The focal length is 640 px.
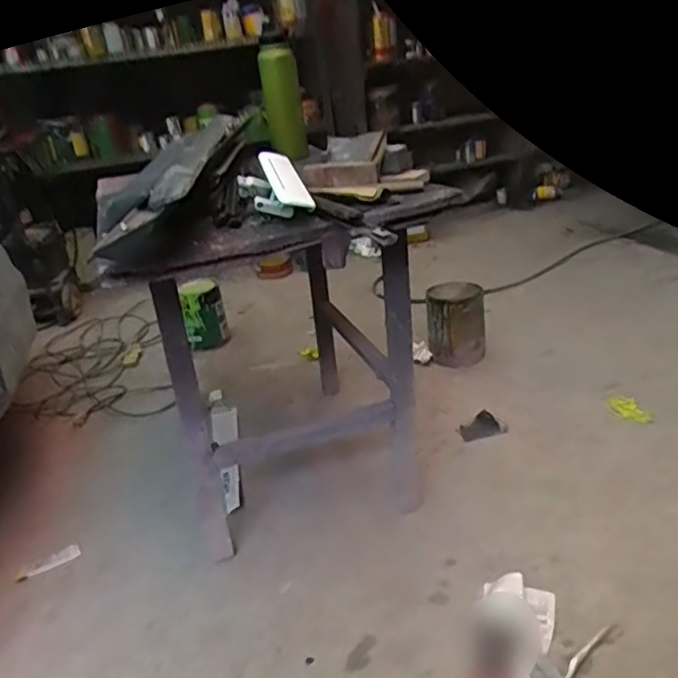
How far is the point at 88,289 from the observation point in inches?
106.76

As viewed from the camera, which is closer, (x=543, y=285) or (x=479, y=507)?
(x=479, y=507)

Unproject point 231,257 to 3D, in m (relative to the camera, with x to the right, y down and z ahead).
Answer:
(-0.149, -0.113, 0.889)

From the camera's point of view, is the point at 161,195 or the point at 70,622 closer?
the point at 161,195

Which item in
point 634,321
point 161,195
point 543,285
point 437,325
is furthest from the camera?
point 543,285

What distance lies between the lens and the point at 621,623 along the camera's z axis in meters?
1.014

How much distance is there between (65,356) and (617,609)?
1.966 m

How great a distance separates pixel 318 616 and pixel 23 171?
7.367 ft

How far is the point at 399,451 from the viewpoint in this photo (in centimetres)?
132.3

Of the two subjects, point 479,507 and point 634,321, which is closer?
point 479,507

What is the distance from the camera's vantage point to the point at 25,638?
1.106 m

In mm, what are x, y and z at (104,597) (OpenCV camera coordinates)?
(-432, 478, 1183)

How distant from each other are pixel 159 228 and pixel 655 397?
1.590 m

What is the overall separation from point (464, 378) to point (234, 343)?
77.8 cm

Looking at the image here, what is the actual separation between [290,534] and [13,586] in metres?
0.530

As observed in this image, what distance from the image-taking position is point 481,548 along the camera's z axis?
1.189m

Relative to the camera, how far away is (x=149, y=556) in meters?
1.272

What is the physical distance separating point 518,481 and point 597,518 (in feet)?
0.571

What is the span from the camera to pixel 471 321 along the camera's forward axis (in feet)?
6.173

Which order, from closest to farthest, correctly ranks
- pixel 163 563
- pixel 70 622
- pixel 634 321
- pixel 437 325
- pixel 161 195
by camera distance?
pixel 161 195
pixel 70 622
pixel 163 563
pixel 437 325
pixel 634 321

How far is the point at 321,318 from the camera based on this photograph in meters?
1.774

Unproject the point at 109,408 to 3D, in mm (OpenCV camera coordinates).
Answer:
(-659, 201, 1841)

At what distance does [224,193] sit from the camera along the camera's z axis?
3.731 feet
